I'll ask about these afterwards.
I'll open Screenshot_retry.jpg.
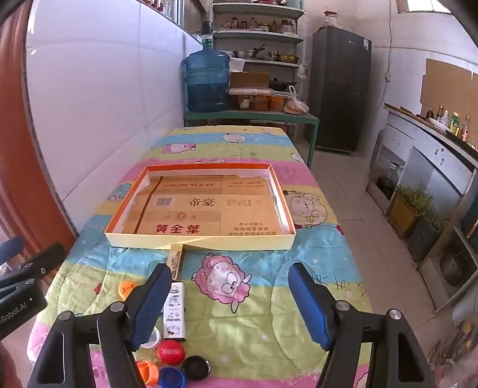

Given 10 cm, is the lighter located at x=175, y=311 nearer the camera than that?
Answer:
no
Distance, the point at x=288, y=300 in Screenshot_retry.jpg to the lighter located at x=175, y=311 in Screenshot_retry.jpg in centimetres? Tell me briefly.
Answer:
About 14 cm.
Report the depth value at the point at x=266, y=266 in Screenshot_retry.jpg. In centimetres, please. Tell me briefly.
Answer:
Somewhere near 27 cm.
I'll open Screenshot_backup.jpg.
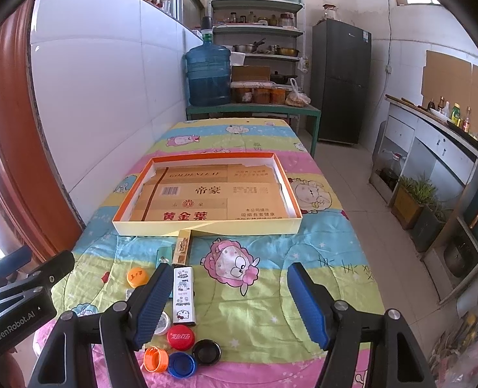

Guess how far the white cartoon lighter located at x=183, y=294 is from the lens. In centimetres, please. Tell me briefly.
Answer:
About 20 cm.
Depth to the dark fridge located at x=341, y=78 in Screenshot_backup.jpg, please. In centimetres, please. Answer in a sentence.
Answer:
It's roughly 164 cm from the lens.
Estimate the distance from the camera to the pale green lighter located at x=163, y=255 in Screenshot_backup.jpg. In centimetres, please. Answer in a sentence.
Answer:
I'd estimate 25 cm.
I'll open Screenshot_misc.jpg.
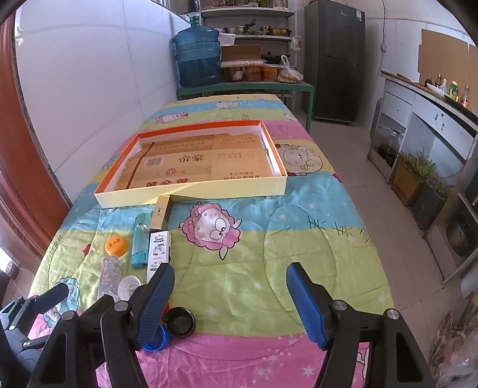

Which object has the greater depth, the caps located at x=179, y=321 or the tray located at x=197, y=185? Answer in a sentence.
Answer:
The more distant is the tray.
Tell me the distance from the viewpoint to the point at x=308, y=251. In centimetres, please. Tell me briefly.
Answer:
Close to 21 cm.
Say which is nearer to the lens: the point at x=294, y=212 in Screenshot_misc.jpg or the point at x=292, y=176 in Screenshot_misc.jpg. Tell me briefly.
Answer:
The point at x=294, y=212 in Screenshot_misc.jpg.
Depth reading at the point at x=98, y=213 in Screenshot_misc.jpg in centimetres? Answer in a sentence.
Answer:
The depth is 27 cm.
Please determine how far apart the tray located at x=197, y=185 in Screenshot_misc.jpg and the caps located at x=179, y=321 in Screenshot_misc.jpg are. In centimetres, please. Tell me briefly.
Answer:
Approximately 17 cm.
